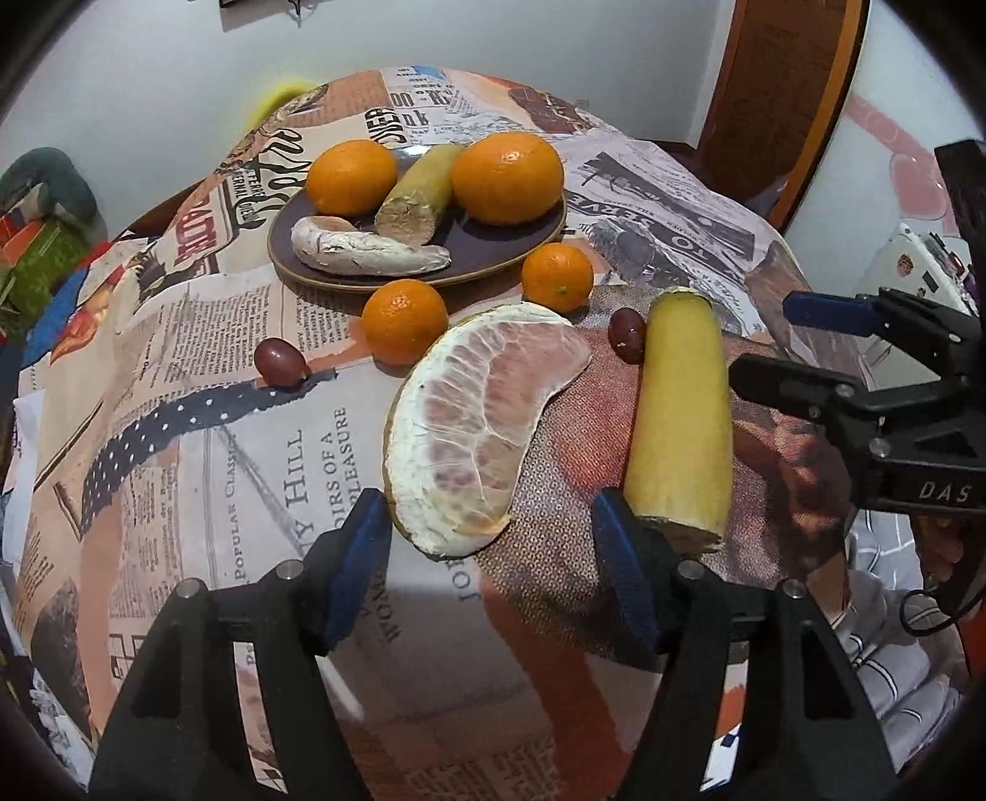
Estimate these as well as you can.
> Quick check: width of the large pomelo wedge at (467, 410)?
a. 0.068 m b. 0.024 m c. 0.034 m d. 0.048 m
d.
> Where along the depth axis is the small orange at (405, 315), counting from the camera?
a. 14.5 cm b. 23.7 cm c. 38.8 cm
a.
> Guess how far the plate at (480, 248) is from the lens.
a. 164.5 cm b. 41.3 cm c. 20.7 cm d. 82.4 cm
c.
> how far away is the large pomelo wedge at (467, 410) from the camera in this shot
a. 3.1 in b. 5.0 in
b.
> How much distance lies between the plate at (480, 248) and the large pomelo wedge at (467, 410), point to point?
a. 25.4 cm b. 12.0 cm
b.
